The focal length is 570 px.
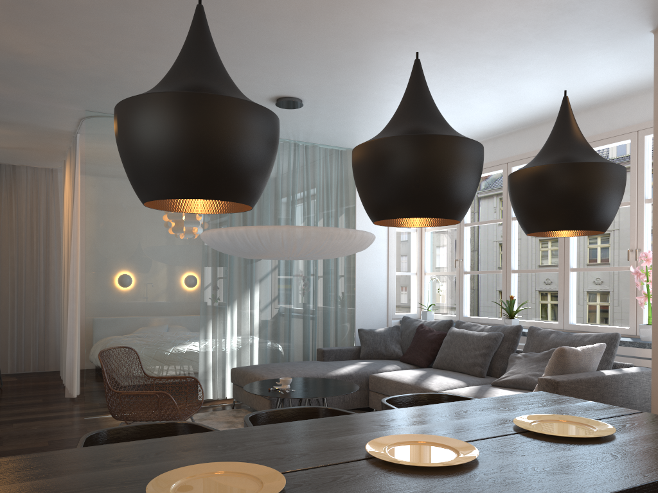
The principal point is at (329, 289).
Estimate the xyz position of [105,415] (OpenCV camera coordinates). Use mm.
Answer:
(-2051, 1157, 5220)

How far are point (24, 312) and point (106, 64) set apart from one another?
4.68 meters

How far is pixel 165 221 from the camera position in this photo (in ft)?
17.9

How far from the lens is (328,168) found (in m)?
6.34

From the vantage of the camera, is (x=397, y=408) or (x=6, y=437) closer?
(x=397, y=408)

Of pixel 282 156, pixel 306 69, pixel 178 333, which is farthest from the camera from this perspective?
pixel 282 156

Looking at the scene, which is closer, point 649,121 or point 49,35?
point 49,35

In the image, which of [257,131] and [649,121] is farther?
[649,121]

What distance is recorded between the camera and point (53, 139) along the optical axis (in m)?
6.16

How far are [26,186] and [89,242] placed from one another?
10.3 ft

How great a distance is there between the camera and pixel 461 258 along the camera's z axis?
20.9 ft

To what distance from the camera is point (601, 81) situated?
434 cm

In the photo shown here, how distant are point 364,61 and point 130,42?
1.57 meters

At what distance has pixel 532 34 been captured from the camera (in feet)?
11.6

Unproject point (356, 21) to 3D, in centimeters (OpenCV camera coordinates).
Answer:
(16, -159, 338)

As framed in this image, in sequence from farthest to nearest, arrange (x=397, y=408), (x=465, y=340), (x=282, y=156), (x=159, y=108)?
(x=282, y=156)
(x=465, y=340)
(x=397, y=408)
(x=159, y=108)

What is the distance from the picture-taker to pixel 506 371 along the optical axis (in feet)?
14.9

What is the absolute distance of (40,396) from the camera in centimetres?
616

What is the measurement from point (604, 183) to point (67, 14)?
10.1 feet

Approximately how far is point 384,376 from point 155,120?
13.4 ft

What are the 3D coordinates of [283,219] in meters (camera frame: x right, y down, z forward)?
(-0.49, -0.74, 6.08)

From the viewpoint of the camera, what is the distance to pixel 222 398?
5764 millimetres

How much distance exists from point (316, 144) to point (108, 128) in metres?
2.16
